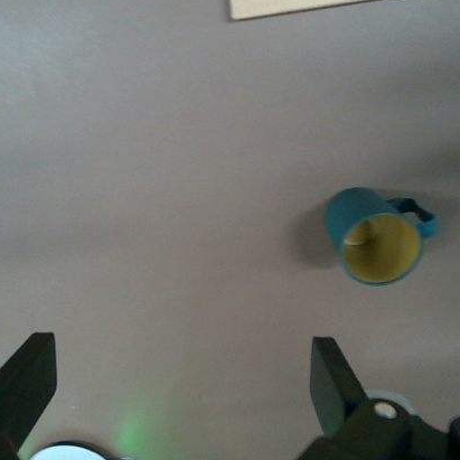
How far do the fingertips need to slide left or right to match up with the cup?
Right 20.4 cm

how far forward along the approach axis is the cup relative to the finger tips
About 34.0 cm

